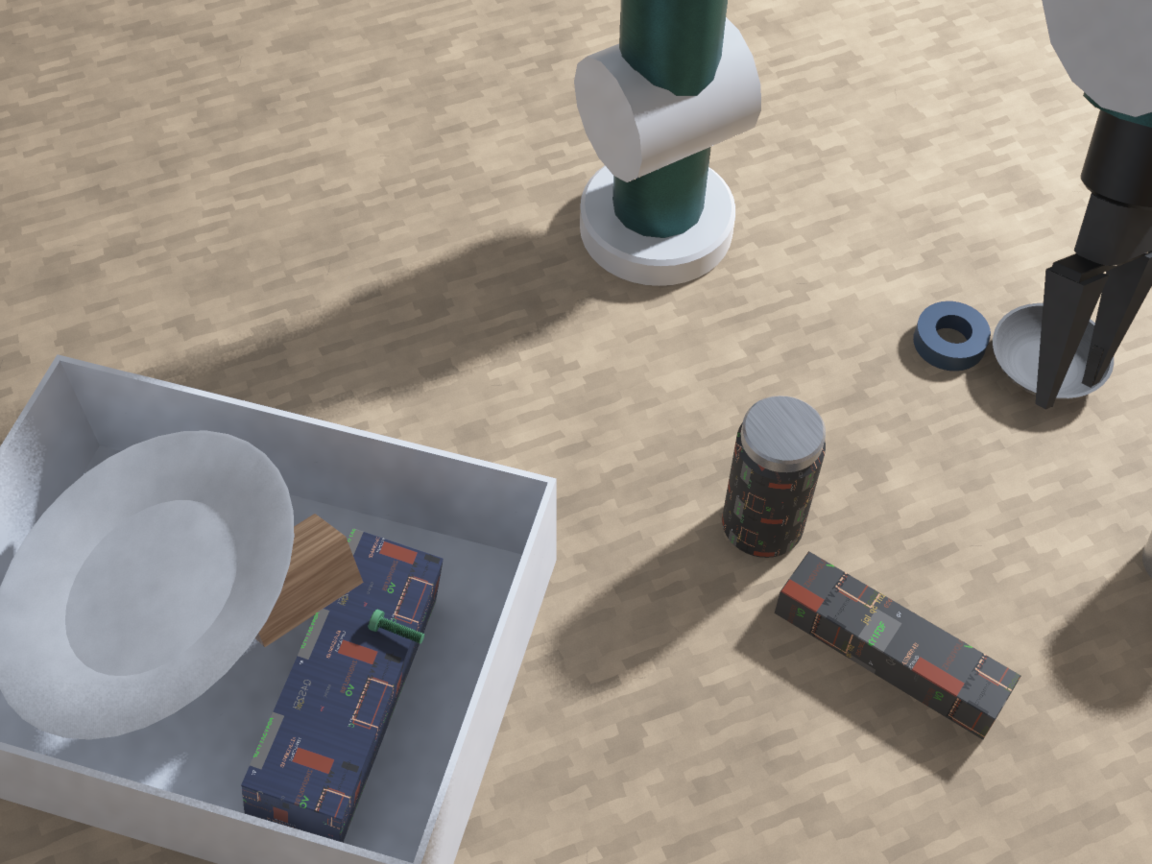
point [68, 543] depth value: 107 cm
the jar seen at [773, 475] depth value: 106 cm
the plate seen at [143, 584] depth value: 103 cm
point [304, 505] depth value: 118 cm
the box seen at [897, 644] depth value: 108 cm
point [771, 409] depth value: 107 cm
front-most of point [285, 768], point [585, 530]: Point [285, 768]
